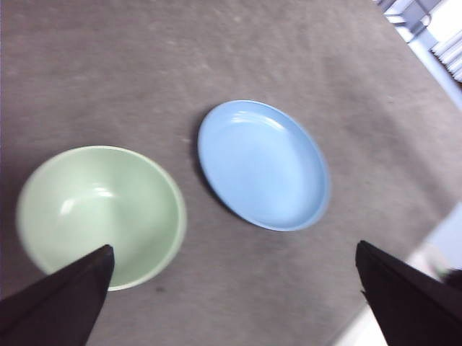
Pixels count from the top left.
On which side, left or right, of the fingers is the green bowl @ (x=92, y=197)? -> left
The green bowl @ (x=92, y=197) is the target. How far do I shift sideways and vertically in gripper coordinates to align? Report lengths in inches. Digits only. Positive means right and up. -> [-6.2, -3.1]
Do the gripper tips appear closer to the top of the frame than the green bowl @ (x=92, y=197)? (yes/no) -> No
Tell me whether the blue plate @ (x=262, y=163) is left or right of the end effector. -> right
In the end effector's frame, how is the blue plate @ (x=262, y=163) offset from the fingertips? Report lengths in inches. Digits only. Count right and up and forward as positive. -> [1.4, -3.2, 13.5]
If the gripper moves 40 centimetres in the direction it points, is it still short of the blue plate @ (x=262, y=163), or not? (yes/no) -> No
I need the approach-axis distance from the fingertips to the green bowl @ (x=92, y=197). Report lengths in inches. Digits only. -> 8.6
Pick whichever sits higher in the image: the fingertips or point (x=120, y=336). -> The fingertips
